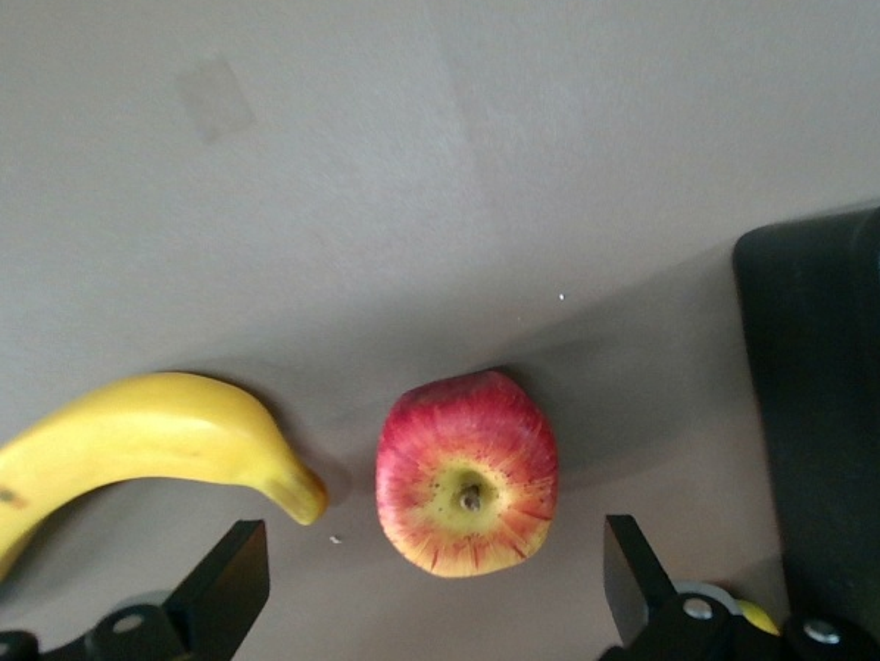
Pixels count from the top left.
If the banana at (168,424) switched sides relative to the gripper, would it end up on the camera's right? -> yes
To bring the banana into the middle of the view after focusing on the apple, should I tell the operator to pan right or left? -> left
